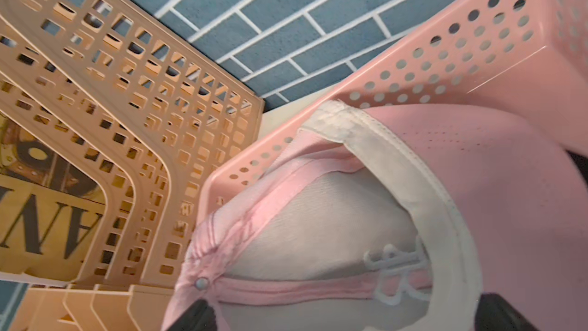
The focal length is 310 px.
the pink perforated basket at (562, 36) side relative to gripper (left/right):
Right.
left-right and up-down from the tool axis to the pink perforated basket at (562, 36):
Right by 167 mm / up by 43 mm.
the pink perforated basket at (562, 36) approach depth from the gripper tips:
178 mm.
